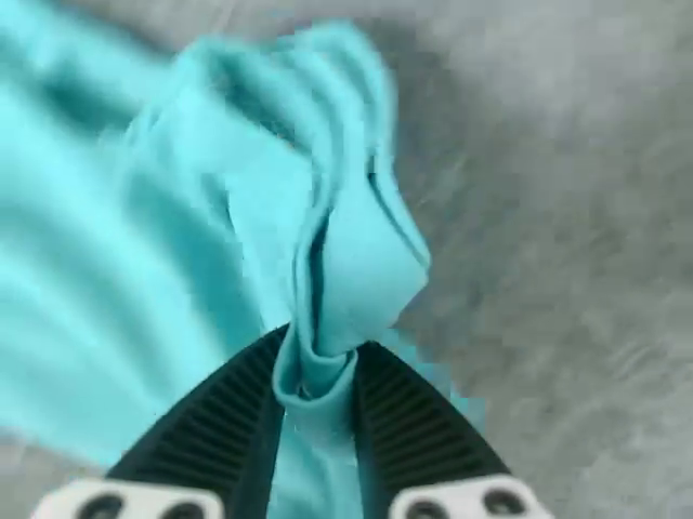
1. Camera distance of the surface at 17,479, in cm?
Looking through the camera, the surface at 17,479 is about 21.1 centimeters away.
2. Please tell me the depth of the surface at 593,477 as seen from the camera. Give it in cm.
The distance from the camera to the surface at 593,477 is 20.7 centimeters.
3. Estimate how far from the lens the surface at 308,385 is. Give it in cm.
The estimated depth of the surface at 308,385 from the camera is 11.9 centimeters.
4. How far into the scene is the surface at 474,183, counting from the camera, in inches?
The camera sees the surface at 474,183 at a depth of 6.1 inches.
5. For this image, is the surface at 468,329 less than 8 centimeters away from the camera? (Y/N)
N.
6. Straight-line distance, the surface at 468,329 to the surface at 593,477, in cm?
A string stretched from the surface at 468,329 to the surface at 593,477 would measure 9.5 centimeters.
